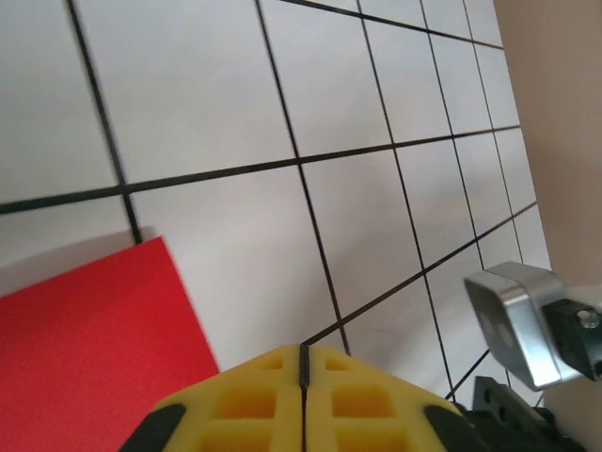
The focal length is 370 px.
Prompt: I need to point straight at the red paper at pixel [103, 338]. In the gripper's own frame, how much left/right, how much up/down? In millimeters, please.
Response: left: 77 mm, then down: 29 mm

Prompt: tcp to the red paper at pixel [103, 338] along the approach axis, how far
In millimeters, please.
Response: roughly 39 mm

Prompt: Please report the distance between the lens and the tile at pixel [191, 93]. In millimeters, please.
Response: roughly 179 mm

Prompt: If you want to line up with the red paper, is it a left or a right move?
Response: left

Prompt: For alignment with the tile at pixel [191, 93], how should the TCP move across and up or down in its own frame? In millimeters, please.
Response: left: 54 mm, then up: 51 mm

